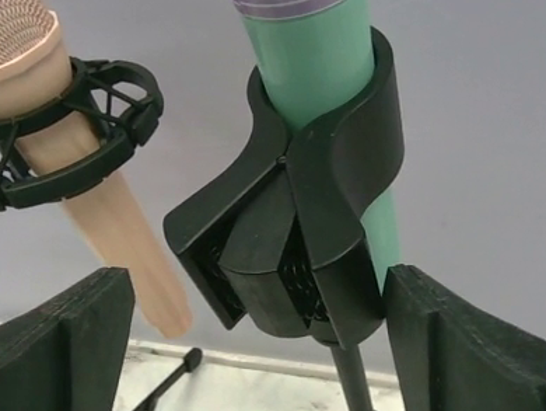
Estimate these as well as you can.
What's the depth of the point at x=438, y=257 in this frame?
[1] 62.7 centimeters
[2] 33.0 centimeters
[2] 33.0 centimeters
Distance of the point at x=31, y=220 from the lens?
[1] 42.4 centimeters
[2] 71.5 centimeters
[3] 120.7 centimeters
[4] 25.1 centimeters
[1] 42.4 centimeters
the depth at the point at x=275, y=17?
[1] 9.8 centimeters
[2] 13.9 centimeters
[2] 13.9 centimeters
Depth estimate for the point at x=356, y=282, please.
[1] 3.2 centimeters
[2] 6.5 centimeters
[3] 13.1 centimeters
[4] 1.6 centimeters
[3] 13.1 centimeters
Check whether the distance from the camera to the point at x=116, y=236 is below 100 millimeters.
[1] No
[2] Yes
[1] No
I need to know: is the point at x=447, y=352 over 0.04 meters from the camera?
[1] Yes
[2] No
[1] Yes
